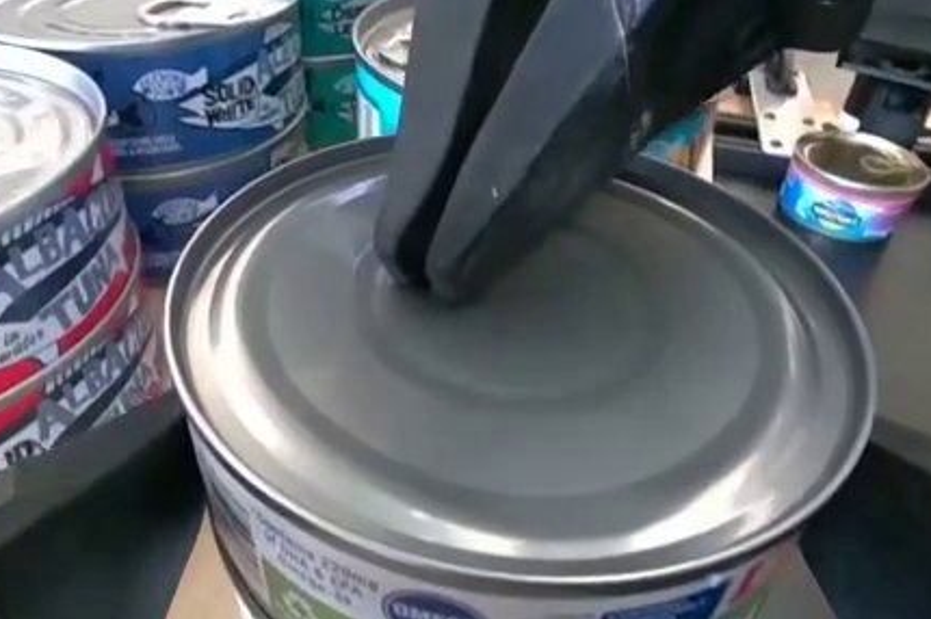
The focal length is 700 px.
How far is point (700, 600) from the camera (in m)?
0.072
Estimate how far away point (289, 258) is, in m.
0.098
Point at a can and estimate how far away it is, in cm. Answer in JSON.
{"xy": [555, 533], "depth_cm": 7.0}
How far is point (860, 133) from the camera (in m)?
0.436
